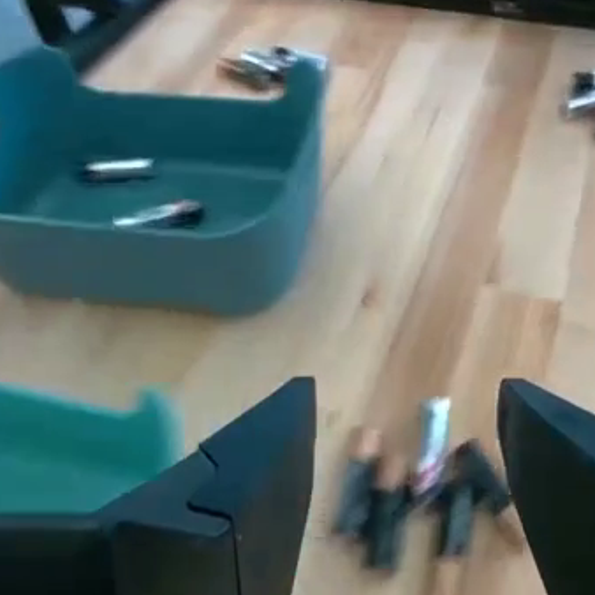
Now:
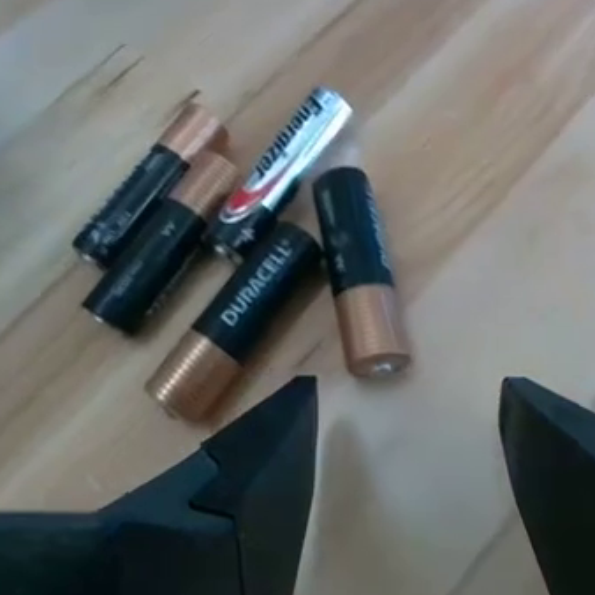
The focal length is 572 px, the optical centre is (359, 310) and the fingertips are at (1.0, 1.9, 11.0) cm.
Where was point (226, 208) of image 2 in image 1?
[413, 486]
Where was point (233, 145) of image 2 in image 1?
[391, 442]
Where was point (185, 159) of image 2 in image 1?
[370, 461]
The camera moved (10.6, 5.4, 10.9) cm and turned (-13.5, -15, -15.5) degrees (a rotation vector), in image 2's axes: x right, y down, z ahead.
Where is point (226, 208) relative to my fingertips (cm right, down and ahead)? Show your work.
Same point in image 1: (413, 486)
Lens distortion: small
With the camera's turn undone = (413, 486) rotated by (13.5, 15, 15.5) degrees = (532, 380)
Parallax in x = 532 − 226 = 306 px
Pixels from centre = 532 − 359 = 173 px
Depth = (focal length × move right − pixels from centre × move ahead) / parallax = (572 × 10.6 − 173 × 10.9) / 306 = (6063.2 − 1885.7) / 306 = 4177.5 / 306 = 13.7 cm
Right of the camera = (x − centre x) × depth / focal length = (226 − 359) × 13.7 / 572 = -3.2 cm
Down from the camera = (y − centre y) × depth / focal length = (208 − 310) × 13.7 / 572 = -2.4 cm
Offset = (right, down, depth) − fingertips = (-3.2, -2.4, 13.7) − (1.0, 1.9, 11.0) = (-4.2, -4.3, 2.7) cm
Between the fingers? no
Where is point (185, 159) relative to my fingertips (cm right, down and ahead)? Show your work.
Same point in image 1: (370, 461)
Lens distortion: small
With the camera's turn undone = (370, 461) rotated by (13.5, 15, 15.5) degrees = (497, 344)
Parallax in x = 497 − 185 = 312 px
Pixels from centre = 497 − 359 = 138 px
Depth = (focal length × move right − pixels from centre × move ahead) / parallax = (572 × 10.6 − 138 × 10.9) / 312 = (6063.2 − 1504.2) / 312 = 4559 / 312 = 14.6 cm
Right of the camera = (x − centre x) × depth / focal length = (185 − 359) × 14.6 / 572 = -4.4 cm
Down from the camera = (y − centre y) × depth / focal length = (159 − 310) × 14.6 / 572 = -3.9 cm
Offset = (right, down, depth) − fingertips = (-4.4, -3.9, 14.6) − (1.0, 1.9, 11.0) = (-5.4, -5.8, 3.6) cm
Between the fingers? no
